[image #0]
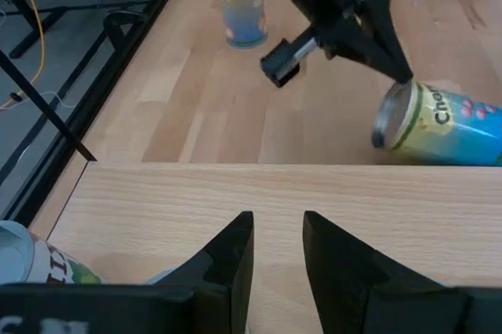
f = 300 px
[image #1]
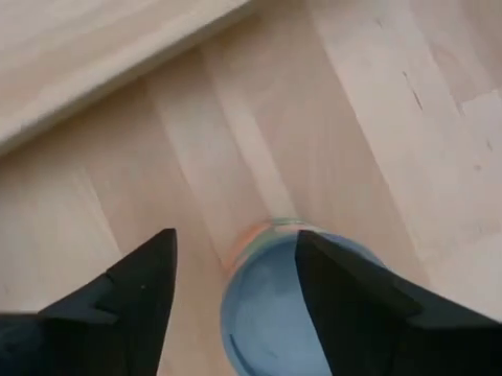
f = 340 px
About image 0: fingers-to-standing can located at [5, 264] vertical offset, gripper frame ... down: 50 mm
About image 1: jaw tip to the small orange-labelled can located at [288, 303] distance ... 79 mm
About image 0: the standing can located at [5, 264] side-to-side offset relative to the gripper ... left: 145 mm
